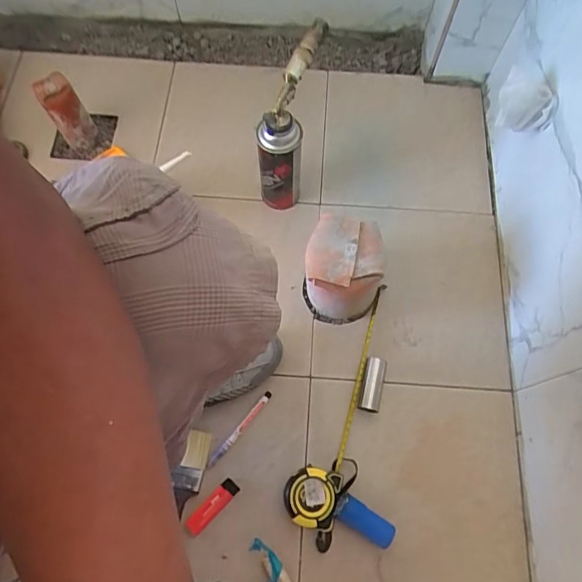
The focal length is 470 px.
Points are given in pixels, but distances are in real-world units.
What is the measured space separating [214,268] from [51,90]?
709 millimetres

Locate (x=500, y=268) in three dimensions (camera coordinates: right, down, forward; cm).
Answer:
(33.2, -3.5, 75.0)

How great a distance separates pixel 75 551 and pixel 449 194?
2.555 feet

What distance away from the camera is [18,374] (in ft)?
0.60

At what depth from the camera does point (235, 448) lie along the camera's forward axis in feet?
2.20

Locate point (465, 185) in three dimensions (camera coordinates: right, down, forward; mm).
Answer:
(300, -182, 816)

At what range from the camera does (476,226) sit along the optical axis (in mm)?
784

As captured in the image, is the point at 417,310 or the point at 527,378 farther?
the point at 417,310

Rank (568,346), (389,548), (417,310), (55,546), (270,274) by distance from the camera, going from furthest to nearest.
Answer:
(417,310) > (389,548) > (568,346) > (270,274) > (55,546)

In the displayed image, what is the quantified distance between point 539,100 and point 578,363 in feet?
1.14

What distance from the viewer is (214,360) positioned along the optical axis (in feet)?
0.97

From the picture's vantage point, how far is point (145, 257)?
26.0 cm

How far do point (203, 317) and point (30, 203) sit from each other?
0.335ft

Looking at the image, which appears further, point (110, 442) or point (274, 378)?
point (274, 378)

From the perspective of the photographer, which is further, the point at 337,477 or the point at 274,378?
the point at 274,378

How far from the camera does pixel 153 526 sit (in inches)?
7.50

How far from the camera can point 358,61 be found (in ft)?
3.12

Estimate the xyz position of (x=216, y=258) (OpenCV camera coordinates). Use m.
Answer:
(-0.043, -0.019, 0.273)

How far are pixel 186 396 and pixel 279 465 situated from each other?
397 mm

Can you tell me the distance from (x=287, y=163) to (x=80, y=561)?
1.926 ft

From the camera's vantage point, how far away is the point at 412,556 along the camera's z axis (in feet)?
2.06

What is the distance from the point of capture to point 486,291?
0.74m

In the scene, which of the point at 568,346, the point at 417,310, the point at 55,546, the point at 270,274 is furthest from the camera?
the point at 417,310
